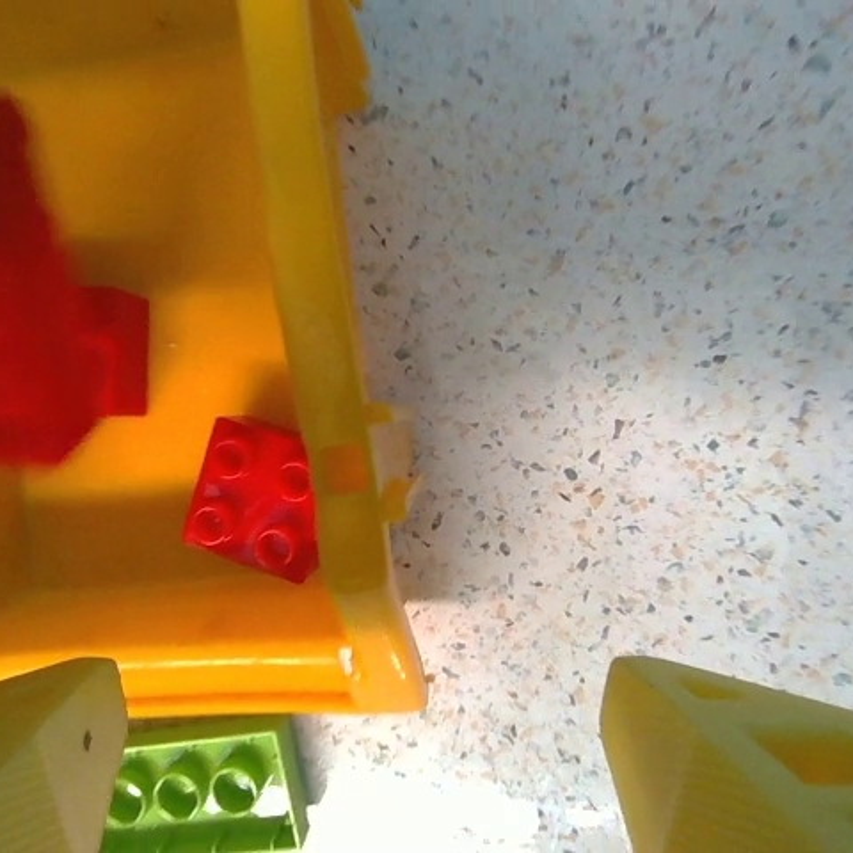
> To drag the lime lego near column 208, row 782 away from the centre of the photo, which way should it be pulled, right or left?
Left
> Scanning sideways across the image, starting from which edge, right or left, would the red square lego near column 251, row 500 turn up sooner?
Left
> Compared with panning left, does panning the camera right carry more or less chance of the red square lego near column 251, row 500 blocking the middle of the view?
Less
